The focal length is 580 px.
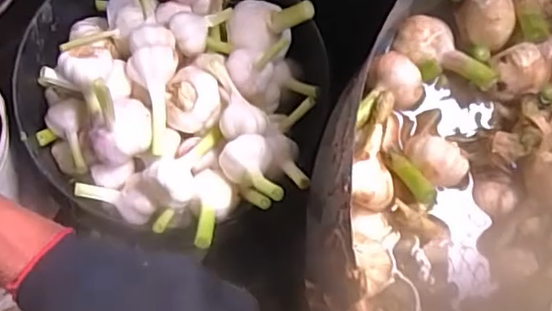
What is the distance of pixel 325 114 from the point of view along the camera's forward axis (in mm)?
522

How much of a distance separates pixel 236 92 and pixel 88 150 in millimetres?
146

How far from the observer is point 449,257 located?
1.515 ft

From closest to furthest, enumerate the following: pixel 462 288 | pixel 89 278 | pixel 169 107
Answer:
1. pixel 89 278
2. pixel 462 288
3. pixel 169 107

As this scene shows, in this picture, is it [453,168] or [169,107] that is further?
[169,107]

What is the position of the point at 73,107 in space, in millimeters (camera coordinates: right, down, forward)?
(-192, -45, 539)

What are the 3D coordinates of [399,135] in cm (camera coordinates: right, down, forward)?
(9.8, -1.7, 47.6)

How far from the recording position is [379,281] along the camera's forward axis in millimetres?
441

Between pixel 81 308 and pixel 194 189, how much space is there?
22.6 centimetres

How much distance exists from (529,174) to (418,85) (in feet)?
0.34

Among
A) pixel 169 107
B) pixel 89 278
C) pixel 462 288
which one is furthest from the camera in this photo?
pixel 169 107

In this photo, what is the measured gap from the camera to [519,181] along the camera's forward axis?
0.47m

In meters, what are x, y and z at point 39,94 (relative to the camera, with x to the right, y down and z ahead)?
(-0.231, -0.060, 0.551)

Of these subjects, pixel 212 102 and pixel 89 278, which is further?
pixel 212 102

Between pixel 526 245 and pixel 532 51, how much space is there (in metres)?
0.15

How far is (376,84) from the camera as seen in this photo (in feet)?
1.55

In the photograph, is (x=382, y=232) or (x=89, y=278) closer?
(x=89, y=278)

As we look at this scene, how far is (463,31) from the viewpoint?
51.1 cm

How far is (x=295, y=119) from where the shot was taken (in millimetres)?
535

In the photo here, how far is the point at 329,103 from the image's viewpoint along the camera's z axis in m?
0.52

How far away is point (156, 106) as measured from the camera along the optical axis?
19.66 inches

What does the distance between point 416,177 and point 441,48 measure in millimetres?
118

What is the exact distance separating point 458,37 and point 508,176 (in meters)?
0.13
